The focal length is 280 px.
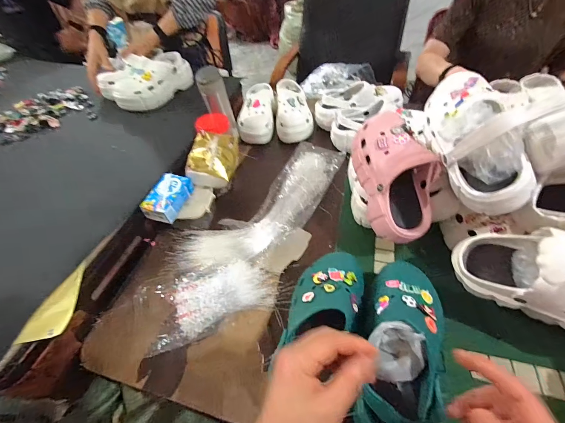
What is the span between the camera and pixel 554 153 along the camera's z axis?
356mm

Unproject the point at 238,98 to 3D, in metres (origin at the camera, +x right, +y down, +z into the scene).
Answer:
(-0.151, -0.386, 0.972)

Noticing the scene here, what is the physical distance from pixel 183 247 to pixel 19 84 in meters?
1.02

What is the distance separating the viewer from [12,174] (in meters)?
0.70

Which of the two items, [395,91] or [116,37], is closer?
[395,91]

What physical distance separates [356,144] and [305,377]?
44.1 centimetres

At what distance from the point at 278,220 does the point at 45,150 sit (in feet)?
2.24

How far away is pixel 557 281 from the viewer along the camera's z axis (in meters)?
0.35

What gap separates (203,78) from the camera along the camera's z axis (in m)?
0.71

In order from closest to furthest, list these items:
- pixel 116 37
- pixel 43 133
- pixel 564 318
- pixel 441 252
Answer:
pixel 564 318
pixel 441 252
pixel 43 133
pixel 116 37

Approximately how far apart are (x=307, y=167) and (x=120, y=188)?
595 mm

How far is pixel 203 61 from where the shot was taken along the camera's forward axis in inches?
42.43

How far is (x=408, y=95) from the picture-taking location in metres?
1.17

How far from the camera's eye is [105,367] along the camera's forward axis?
19.36 inches

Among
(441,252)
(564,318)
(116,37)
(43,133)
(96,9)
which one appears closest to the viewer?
(564,318)

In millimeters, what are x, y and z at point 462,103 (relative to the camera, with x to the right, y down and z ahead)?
(277, -166, 436)

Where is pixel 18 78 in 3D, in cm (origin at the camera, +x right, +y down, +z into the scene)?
(-99.4, -50.3, 106.7)

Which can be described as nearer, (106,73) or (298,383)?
(298,383)

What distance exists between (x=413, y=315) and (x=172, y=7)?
103.5 cm

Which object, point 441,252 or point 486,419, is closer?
point 486,419

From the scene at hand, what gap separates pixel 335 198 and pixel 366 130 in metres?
0.20

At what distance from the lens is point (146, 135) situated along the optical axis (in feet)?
2.96

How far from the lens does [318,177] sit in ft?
2.36
